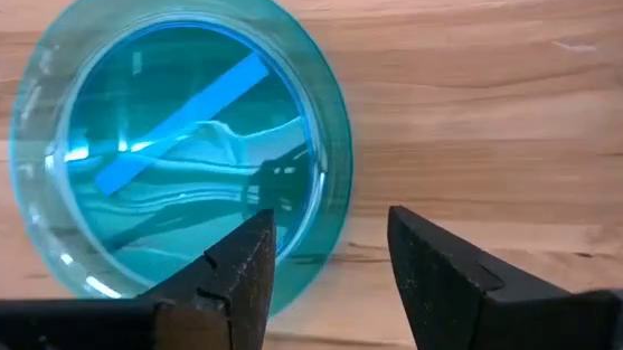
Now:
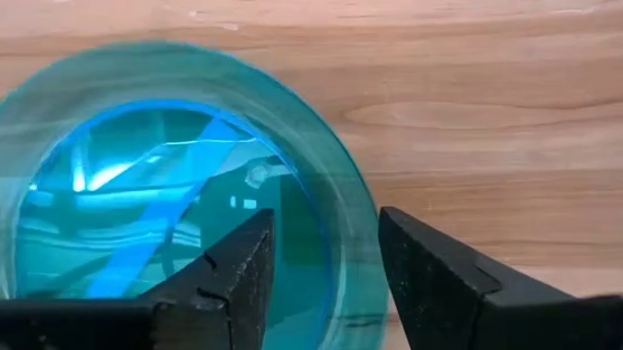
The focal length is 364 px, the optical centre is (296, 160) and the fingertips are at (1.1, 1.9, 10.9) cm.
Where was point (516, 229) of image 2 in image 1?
[433, 189]
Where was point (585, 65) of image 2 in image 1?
[496, 50]
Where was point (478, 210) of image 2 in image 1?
[404, 172]
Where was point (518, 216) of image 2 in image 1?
[435, 178]
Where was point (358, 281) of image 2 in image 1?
[314, 228]
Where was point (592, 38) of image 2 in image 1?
[502, 27]
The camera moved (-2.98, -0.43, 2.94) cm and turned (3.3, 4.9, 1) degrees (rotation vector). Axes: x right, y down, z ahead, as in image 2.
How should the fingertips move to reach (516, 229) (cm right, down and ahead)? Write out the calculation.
In image 1: (433, 189)
Lens distortion: small
Corrected for the turn = (433, 189) rotated by (-3.3, -4.9, -1) degrees = (400, 207)
Disparity in x = 400 - 516 = -116 px
Pixels from centre = 400 - 296 = 104 px
Depth = (focal length * move right - pixels from centre * move ahead) / disparity = (364 * (-2.98) - 104 * 2.94) / (-116) = (-1084.72 - 305.76) / (-116) = -1390.48 / (-116) = 12.0 cm
Right of the camera = (x - centre x) * depth / focal length = (516 - 296) * 12.0 / 364 = 7.3 cm
Down from the camera = (y - centre y) * depth / focal length = (229 - 160) * 12.0 / 364 = 2.3 cm
Offset = (right, down, depth) - fingertips = (7.3, 2.3, 12.0) - (1.1, 1.9, 10.9) = (6.2, 0.4, 1.1) cm
Would closing now pinch that exact spot? no
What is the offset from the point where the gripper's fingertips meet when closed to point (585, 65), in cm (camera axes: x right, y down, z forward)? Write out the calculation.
In image 1: (496, 50)
Lens distortion: small
Corrected for the turn = (496, 50) rotated by (-3.3, -4.9, -1) degrees = (453, 74)
Disparity in x = 453 - 585 = -132 px
Pixels from centre = 453 - 296 = 157 px
Depth = (focal length * move right - pixels from centre * move ahead) / disparity = (364 * (-2.98) - 157 * 2.94) / (-132) = (-1084.72 - 461.58) / (-132) = -1546.3 / (-132) = 11.7 cm
Right of the camera = (x - centre x) * depth / focal length = (585 - 296) * 11.7 / 364 = 9.3 cm
Down from the camera = (y - centre y) * depth / focal length = (65 - 160) * 11.7 / 364 = -3.1 cm
Offset = (right, down, depth) - fingertips = (9.3, -3.1, 11.7) - (1.1, 1.9, 10.9) = (8.2, -5.0, 0.8) cm
Would closing now pinch that exact spot? no
